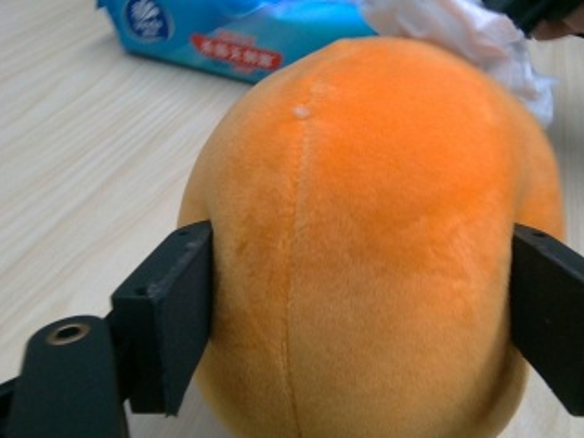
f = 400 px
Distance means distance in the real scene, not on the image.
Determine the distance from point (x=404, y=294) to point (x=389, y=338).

About 8 mm

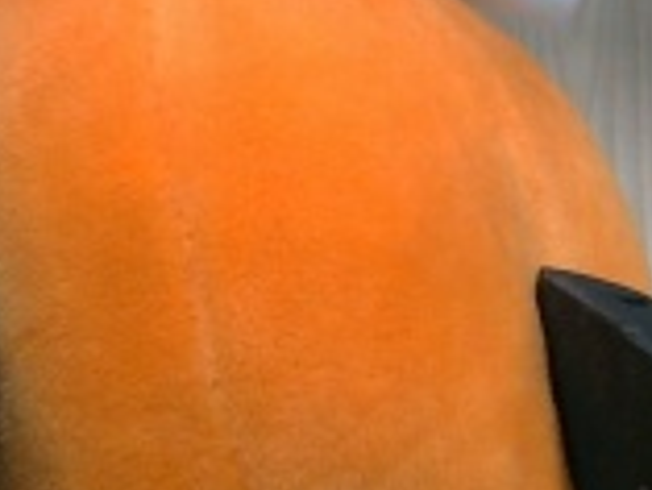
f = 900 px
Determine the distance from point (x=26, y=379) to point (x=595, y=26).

About 246 mm

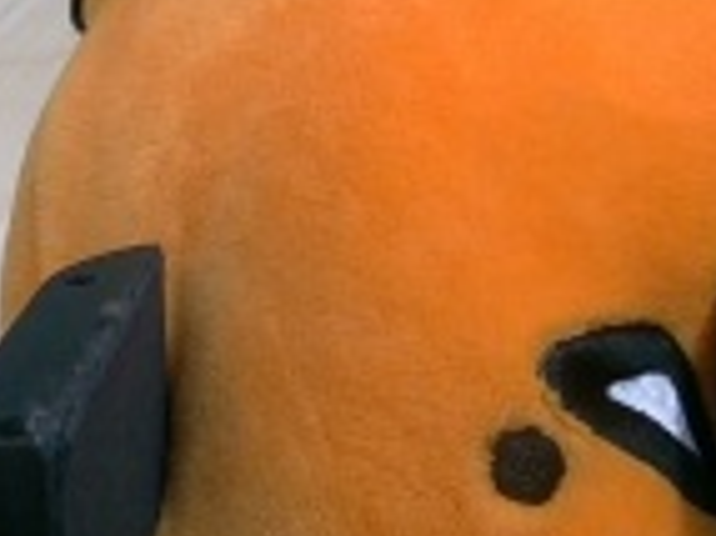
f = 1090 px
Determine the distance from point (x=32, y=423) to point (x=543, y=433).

About 41 mm

